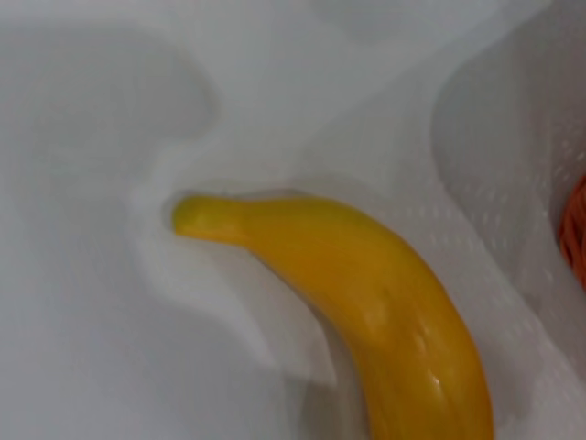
Which is nearest the camera out of the spot at [327, 216] and the spot at [580, 354]?
The spot at [327, 216]
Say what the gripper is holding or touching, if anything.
Nothing visible; no gripper is in view.
depth of the banana seen at [394, 303]
16.9 cm
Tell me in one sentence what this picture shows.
The picture shows a glossy yellow banana on a whitish surface, with a bit of an orange-red object at the right edge.
More than 50 cm between the camera and the spot at [137, 113]?
No
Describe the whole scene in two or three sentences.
A yellow banana, shiny and possibly artificial, lies on a pale, whitish surface and runs off the bottom of the view. Soft grey shadows fall around it, and the surface on the right has a dotted texture. Part of an orange-red object with a stringy or ridged look shows at the right edge.
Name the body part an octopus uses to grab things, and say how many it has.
An octopus grabs things with its arms, and it has eight of them.
